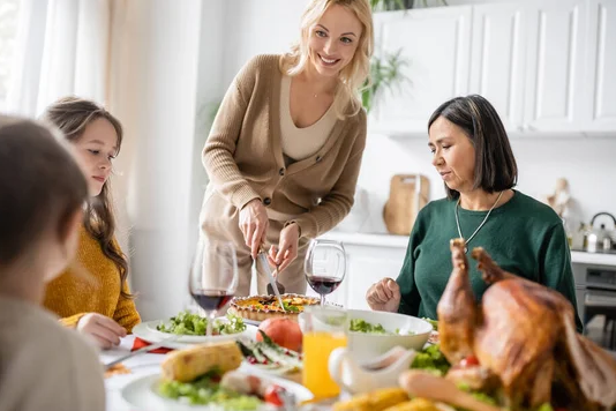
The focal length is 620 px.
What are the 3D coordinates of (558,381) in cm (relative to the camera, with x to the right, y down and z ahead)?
(37, 26, 92)

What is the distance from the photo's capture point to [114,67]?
4.31 meters

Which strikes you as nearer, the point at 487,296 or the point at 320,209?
the point at 487,296

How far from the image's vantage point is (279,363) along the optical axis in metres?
1.14

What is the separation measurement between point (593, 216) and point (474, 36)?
1.33 metres

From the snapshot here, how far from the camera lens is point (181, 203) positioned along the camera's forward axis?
434 centimetres

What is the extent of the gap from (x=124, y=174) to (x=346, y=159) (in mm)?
2522

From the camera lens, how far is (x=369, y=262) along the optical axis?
3.82 meters

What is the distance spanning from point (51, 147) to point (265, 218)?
1112 mm

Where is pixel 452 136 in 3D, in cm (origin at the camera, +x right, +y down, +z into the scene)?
(42, -20, 183)

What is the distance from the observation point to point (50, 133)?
30.1 inches

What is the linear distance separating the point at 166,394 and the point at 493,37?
3.44 meters

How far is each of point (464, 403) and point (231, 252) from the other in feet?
1.70

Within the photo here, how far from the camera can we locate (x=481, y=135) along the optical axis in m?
1.78

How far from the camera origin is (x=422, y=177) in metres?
4.30

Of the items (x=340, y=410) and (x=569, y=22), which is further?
(x=569, y=22)

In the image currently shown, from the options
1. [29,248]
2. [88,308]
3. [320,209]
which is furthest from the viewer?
[320,209]

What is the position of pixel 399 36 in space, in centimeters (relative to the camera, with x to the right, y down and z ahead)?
(59, -108, 403)

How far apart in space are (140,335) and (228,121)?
108 centimetres

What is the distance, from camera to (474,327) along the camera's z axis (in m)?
0.95

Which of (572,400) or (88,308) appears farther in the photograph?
(88,308)

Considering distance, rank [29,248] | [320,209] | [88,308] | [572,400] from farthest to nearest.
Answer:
[320,209] → [88,308] → [572,400] → [29,248]

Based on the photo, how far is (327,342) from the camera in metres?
1.02
